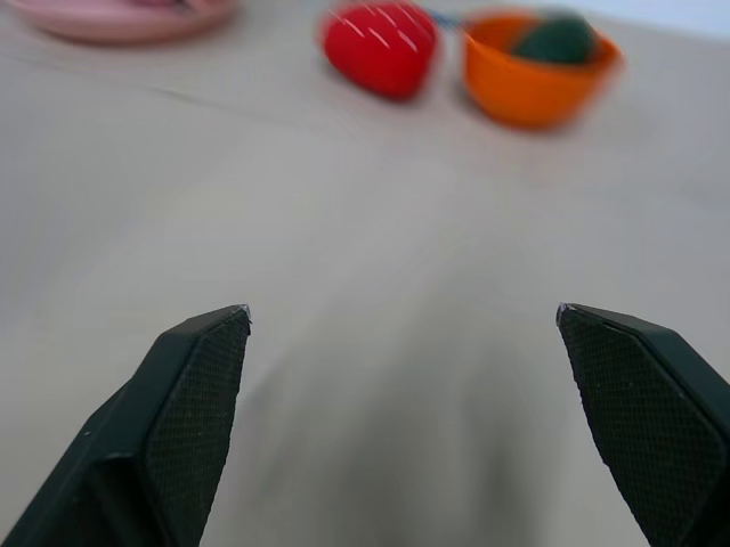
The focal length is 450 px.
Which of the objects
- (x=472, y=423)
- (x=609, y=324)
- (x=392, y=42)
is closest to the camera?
(x=609, y=324)

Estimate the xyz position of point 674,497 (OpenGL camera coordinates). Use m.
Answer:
(0.046, -0.033, -0.066)

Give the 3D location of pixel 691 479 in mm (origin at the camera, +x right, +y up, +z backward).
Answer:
(47, -29, -62)

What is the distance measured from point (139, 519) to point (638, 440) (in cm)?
7.7

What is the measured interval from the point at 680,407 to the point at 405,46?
300mm

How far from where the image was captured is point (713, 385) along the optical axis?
65 millimetres

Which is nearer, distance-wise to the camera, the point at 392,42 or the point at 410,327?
the point at 410,327

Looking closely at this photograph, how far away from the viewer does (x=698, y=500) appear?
61 millimetres

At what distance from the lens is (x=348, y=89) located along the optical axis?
0.349 metres

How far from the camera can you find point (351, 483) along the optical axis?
5.52 inches

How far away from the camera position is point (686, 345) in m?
0.073

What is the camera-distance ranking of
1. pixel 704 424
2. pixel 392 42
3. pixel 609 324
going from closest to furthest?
1. pixel 704 424
2. pixel 609 324
3. pixel 392 42

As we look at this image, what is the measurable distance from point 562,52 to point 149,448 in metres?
0.346

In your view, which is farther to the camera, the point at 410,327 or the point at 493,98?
the point at 493,98

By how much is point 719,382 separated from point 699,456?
0.039ft

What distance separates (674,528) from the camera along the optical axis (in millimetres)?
66

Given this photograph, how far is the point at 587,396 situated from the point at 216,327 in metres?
0.075

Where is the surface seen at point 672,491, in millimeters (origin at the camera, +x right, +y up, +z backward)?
(47, -32, -66)

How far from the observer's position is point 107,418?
0.061 metres

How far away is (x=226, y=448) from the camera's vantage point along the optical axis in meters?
0.087

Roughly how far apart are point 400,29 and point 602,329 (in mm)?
282

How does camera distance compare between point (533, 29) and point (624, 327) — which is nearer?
point (624, 327)

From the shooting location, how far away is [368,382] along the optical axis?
168 millimetres
